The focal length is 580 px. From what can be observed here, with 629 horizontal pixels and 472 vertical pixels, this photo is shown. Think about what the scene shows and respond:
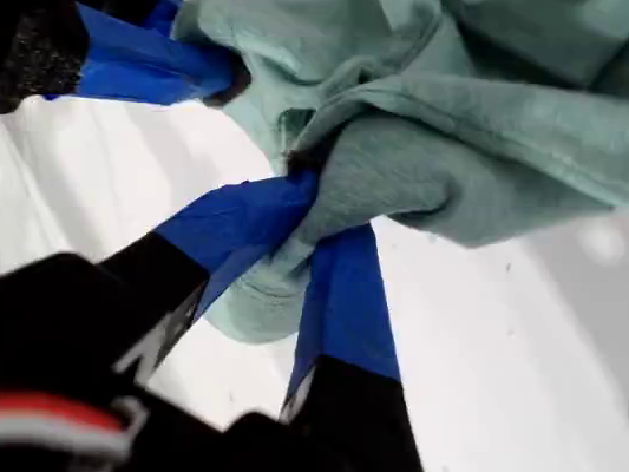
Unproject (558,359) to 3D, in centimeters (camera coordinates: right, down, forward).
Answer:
(11.0, 5.6, 26.0)

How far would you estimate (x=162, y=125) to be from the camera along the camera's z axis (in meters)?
0.421

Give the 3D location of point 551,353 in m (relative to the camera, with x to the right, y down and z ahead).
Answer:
(0.107, 0.053, 0.261)

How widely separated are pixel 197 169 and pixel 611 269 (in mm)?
271

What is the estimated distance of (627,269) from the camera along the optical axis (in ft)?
0.766

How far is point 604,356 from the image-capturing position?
0.246m

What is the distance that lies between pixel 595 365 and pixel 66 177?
0.469 metres

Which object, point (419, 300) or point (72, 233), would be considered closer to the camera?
point (419, 300)

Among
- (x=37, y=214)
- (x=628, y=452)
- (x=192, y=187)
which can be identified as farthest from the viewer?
(x=37, y=214)

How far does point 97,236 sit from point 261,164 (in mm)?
240

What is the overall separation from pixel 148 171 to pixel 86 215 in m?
0.121

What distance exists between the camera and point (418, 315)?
0.305m

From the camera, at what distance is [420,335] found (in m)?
0.307

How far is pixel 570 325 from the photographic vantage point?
252 millimetres

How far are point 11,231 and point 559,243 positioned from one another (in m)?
0.609

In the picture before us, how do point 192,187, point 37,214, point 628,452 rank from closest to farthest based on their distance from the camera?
point 628,452, point 192,187, point 37,214

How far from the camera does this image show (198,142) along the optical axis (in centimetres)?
39.7

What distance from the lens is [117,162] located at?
1.561ft

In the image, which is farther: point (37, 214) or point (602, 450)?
point (37, 214)

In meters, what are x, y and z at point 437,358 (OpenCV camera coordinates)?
(0.065, 0.065, 0.305)

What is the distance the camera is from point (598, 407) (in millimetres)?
254

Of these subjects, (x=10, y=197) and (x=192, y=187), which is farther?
(x=10, y=197)

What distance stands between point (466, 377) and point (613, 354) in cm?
7.4
